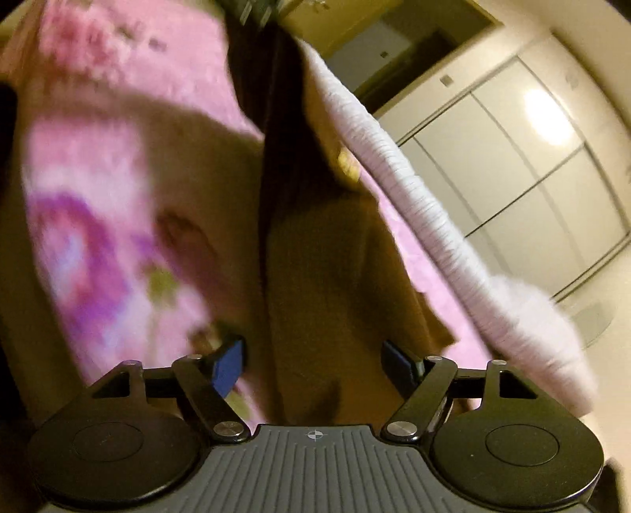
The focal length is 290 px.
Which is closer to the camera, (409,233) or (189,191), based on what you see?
(189,191)

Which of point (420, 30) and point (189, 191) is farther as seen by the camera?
point (420, 30)

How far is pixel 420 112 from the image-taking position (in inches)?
70.21

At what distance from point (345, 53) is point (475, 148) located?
5.728ft

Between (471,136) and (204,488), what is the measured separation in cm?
225.1

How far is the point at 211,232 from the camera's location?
0.238 metres

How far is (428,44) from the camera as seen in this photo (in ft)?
6.932

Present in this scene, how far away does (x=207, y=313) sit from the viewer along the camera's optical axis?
0.197m

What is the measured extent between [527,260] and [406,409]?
7.307 ft

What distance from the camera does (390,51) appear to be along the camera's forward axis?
2.259m

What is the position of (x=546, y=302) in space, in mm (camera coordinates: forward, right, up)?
(1006, 1022, -133)

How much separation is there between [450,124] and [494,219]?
0.748 metres

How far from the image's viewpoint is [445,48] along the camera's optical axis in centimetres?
207.0

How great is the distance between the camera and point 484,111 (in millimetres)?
1642

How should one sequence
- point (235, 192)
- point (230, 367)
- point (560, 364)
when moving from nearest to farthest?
point (230, 367) → point (235, 192) → point (560, 364)

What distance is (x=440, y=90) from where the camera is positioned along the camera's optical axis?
1.705 metres

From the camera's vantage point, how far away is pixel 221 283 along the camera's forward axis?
219mm

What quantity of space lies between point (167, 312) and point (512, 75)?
2.637 metres

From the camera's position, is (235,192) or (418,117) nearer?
(235,192)

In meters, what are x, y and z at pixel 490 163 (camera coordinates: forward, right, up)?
(1.704, 1.225, 0.767)

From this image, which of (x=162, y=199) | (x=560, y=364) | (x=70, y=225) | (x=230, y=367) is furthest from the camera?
(x=560, y=364)

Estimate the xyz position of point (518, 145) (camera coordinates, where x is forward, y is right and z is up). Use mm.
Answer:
(1608, 1462, 920)

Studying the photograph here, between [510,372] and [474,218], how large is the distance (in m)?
2.076
